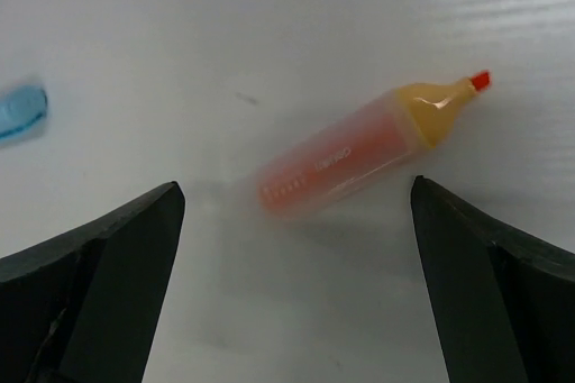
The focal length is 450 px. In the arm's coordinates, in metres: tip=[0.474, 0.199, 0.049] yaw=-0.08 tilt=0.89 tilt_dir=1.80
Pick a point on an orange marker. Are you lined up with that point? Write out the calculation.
Orange marker: pixel (401, 125)
Going straight down, the gripper lands at: (310, 185)
Offset right in the picture ~ 0.033 m
Offset up in the picture ~ 0.022 m
Picture right, in the arm's axes = (cos(yaw), sin(yaw)) = (cos(-0.08), sin(-0.08)) = (0.997, -0.080)
Picture up, in the arm's axes = (-sin(yaw), cos(yaw)) = (0.080, 0.997)
Move = offset right * picture right + offset up * picture up = 0.033 * (0.997, -0.080) + 0.022 * (0.080, 0.997) = (0.035, 0.019) m
Goal = tip + move = (0.474, 0.199) + (0.035, 0.019) = (0.509, 0.218) m
Length of the move = sqrt(0.035**2 + 0.019**2) = 0.040 m
Lined up (within 0.02 m)? 0.040 >= 0.02, so no
